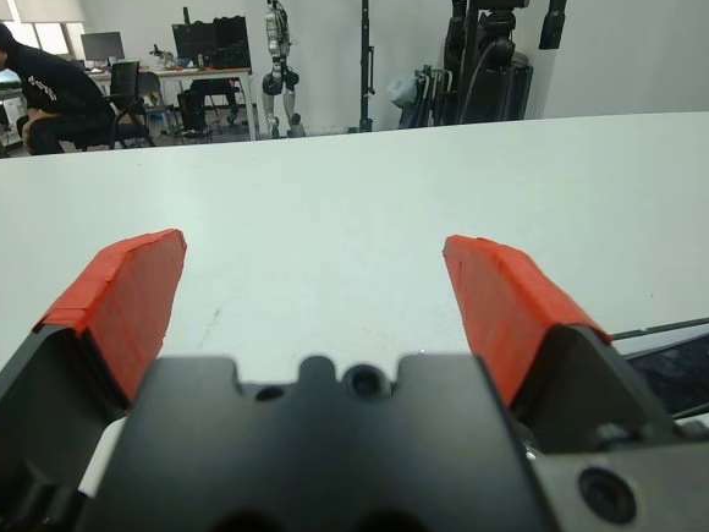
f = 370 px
Prompt: Depth estimate for point (566, 138), please.
Response: 59.7 centimeters, roughly.

Prompt: Compare point (653, 159) with point (304, 224): which one is closer to the camera?
Response: point (304, 224)

Prompt: How far do you reckon point (304, 224) is from point (428, 54)?
Response: It's about 293.6 centimeters.

